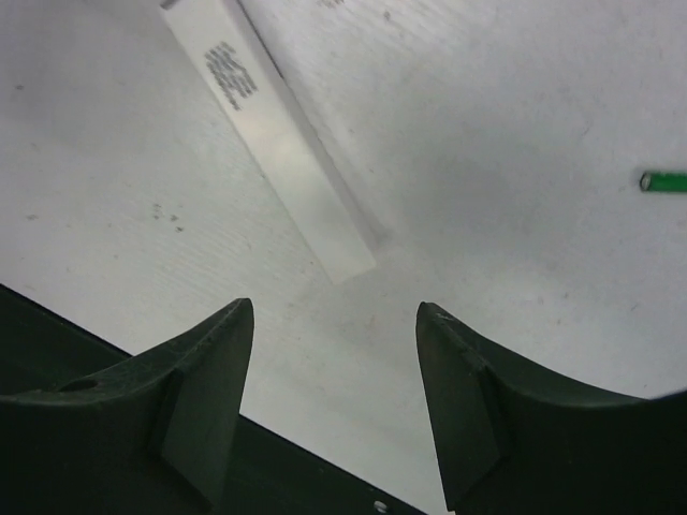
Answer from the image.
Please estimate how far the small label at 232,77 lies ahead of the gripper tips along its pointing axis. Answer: About 4.0 inches
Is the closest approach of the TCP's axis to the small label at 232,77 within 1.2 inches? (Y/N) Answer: N
